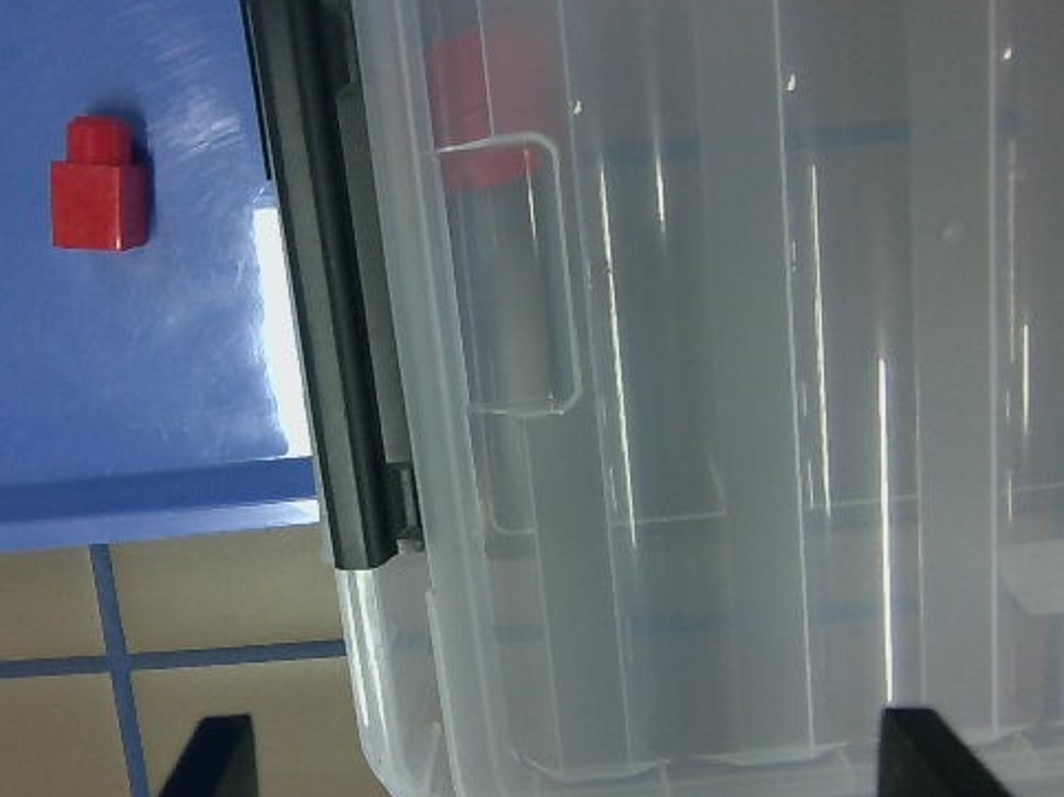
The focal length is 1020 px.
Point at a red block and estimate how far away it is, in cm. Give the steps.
Pixel: (95, 186)
Opposite edges: (100, 117), (100, 249)
Apparent size = 249 - 117 = 132 px
Actual size ~ 5.8 cm
Depth = focal length * actual size / apparent size = 1020 * 5.8 / 132 = 44.8 cm
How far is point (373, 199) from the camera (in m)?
0.304
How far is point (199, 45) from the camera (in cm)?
45.9
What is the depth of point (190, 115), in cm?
46.6
